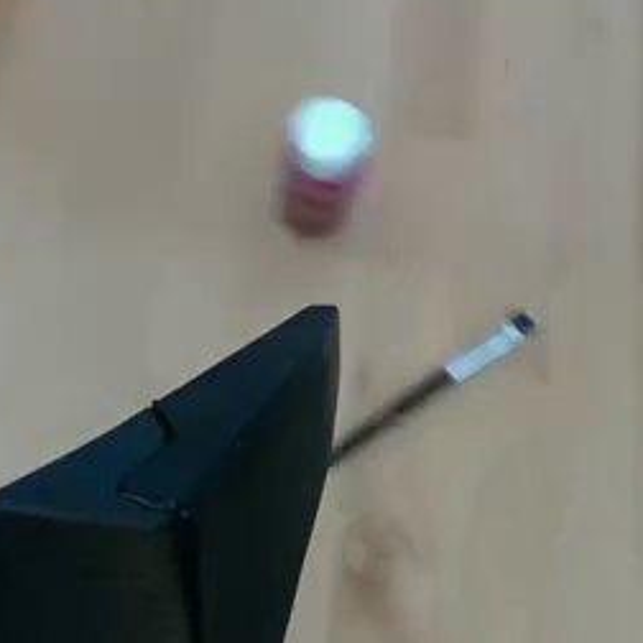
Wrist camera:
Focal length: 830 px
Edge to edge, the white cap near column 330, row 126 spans 0.03 m.
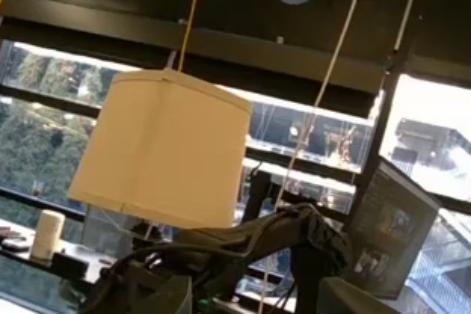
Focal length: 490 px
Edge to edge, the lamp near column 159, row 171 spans 0.22 m.
